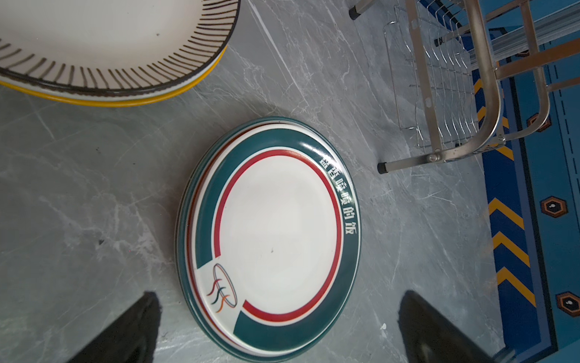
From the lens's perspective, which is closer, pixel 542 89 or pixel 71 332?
pixel 71 332

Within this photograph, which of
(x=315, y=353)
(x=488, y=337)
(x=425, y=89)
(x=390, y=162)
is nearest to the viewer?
(x=315, y=353)

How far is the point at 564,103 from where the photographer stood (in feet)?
1.992

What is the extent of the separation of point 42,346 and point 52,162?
104mm

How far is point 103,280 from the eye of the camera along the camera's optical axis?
0.554 feet

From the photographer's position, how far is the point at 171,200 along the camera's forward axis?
19.8 centimetres

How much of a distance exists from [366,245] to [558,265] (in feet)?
1.908

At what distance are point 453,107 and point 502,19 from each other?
0.917ft

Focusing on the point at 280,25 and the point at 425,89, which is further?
the point at 425,89

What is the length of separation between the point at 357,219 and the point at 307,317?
105 millimetres

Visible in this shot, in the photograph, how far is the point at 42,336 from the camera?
0.490ft

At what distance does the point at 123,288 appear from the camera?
175 mm

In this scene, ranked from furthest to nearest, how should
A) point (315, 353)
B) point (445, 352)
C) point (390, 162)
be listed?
point (390, 162), point (315, 353), point (445, 352)

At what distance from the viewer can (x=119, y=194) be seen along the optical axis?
0.177m

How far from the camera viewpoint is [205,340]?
8.12 inches

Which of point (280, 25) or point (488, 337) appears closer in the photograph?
point (280, 25)

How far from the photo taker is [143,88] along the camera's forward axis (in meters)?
0.140

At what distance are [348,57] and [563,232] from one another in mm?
654

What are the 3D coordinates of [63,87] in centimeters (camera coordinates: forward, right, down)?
(11.9, -11.4, -4.5)

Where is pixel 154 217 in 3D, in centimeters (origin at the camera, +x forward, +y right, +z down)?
(19.0, -10.5, 2.5)

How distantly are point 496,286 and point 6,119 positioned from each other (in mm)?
862

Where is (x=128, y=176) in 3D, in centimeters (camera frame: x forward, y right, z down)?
(18.1, -12.1, -0.4)

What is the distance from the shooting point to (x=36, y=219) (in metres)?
0.150
